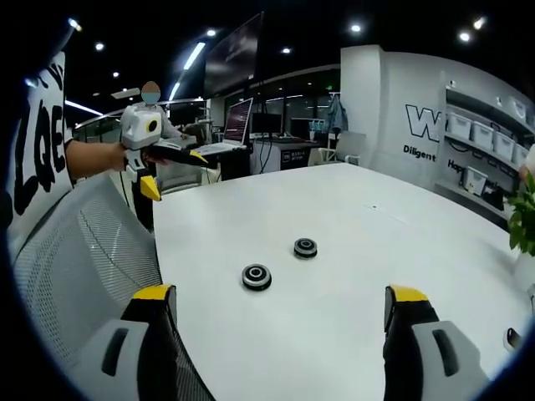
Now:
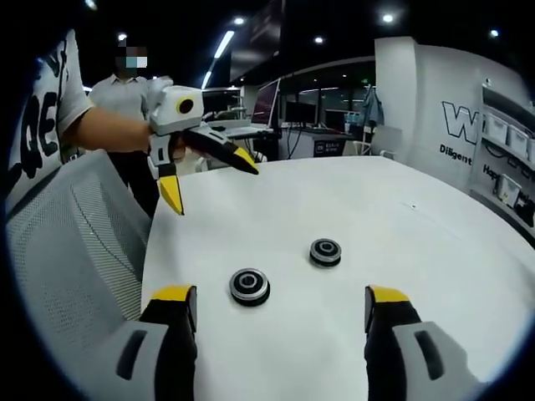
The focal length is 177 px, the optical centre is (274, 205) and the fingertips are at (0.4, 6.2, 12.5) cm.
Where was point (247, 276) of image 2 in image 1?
[254, 269]
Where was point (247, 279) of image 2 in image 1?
[255, 271]
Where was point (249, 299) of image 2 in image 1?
[257, 285]
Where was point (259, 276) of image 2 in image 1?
[263, 269]
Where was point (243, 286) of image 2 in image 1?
[253, 276]
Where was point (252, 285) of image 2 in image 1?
[259, 275]
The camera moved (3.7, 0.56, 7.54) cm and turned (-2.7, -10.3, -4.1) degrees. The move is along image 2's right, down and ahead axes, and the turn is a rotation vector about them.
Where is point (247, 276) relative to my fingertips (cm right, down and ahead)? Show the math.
Match in image 1: (254, 269)
Lens distortion: small
Corrected for the turn = (254, 269) rotated by (2.7, 10.3, 4.1) degrees = (282, 259)
Parallax in x = 282 − 247 = 35 px
Pixels from centre = 282 − 274 = 8 px
Depth = (focal length × move right − pixels from centre × move ahead) ÷ parallax = (177 × 3.7 − 8 × 7.54) ÷ 35 = (654.9 − 60.32) ÷ 35 = 594.58 ÷ 35 = 17.0 cm
Right of the camera ≈ -2.9 cm
Down from the camera ≈ 7.2 cm
From the fingertips = (right, down, depth) − fingertips = (-2.9, 7.2, 17.0) − (0.4, 6.2, 12.5) = (-3.3, 1.0, 4.5) cm
Between the fingers? no
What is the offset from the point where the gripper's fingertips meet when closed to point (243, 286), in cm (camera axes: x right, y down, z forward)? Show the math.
Match in image 1: (253, 276)
Lens distortion: small
Corrected for the turn = (253, 276) rotated by (2.7, 10.3, 4.1) degrees = (280, 265)
Parallax in x = 280 − 243 = 37 px
Pixels from centre = 280 − 274 = 6 px
Depth = (focal length × move right − pixels from centre × move ahead) ÷ parallax = (177 × 3.7 − 6 × 7.54) ÷ 37 = (654.9 − 45.24) ÷ 37 = 609.66 ÷ 37 = 16.5 cm
Right of the camera ≈ -3.2 cm
Down from the camera ≈ 8.2 cm
From the fingertips = (right, down, depth) − fingertips = (-3.2, 8.2, 16.5) − (0.4, 6.2, 12.5) = (-3.6, 2.0, 4.0) cm
Between the fingers? no
